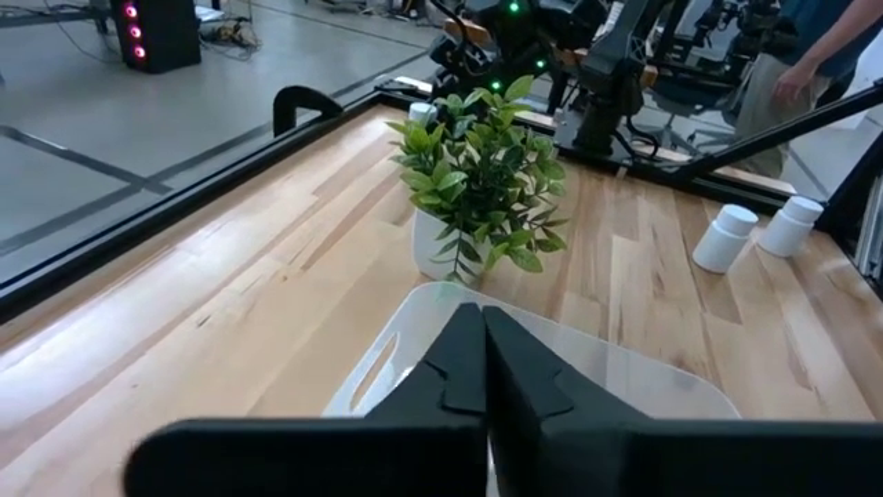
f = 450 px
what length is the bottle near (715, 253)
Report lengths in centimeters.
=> 7 centimeters
